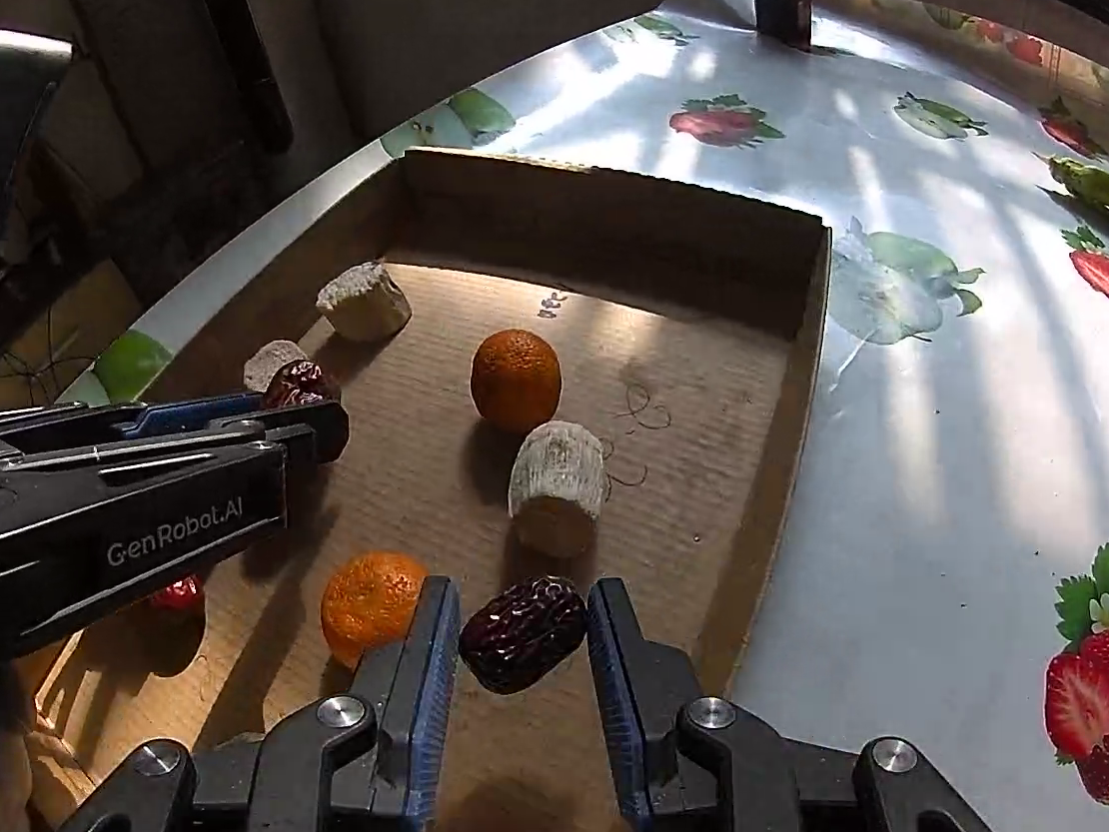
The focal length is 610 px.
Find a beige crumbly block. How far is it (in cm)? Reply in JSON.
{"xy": [362, 302], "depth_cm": 23.0}
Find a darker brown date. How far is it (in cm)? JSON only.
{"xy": [528, 626], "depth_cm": 11.3}
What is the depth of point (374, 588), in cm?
14.5
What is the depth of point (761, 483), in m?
0.175
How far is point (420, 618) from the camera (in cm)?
10.3
